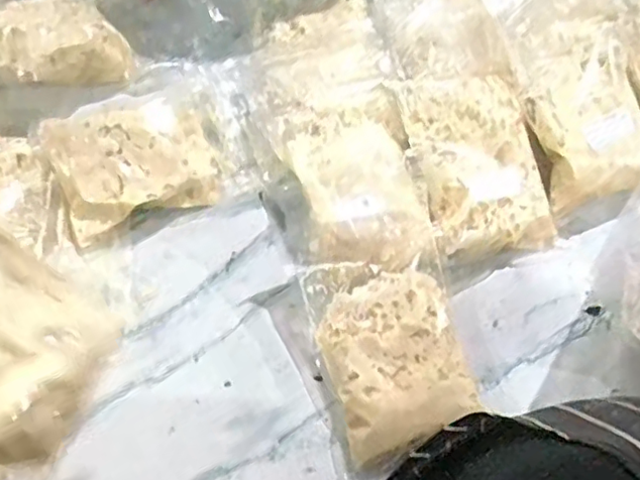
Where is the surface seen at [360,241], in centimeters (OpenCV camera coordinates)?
(3.7, 0.1, 55.1)

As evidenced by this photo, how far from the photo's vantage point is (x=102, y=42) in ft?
1.987

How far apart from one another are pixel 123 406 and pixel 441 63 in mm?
429

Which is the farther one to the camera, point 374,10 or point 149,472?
point 374,10

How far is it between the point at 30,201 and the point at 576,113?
51.2 cm

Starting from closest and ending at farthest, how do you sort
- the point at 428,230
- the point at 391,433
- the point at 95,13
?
the point at 391,433
the point at 428,230
the point at 95,13

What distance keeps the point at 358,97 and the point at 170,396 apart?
1.068 ft

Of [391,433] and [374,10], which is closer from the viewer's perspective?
[391,433]

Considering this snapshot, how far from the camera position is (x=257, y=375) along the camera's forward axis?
55.1 centimetres

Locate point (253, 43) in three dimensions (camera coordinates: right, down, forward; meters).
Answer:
(-0.069, -0.204, 0.638)

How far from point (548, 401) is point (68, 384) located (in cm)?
39.8

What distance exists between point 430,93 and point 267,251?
0.215 meters

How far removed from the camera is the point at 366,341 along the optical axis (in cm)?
52.5

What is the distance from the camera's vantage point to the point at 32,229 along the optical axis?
0.559 metres

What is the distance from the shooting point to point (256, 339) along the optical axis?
56.0cm

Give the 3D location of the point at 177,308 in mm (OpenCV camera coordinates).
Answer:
(-132, 63, 568)

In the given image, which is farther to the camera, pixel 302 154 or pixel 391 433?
pixel 302 154

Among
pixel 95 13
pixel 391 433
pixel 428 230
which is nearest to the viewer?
pixel 391 433

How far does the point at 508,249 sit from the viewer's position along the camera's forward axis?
0.580m

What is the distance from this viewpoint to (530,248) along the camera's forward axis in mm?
580

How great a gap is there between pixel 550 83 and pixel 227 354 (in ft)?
1.276

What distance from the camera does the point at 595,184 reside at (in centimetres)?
56.7

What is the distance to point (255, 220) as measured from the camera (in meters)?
0.593
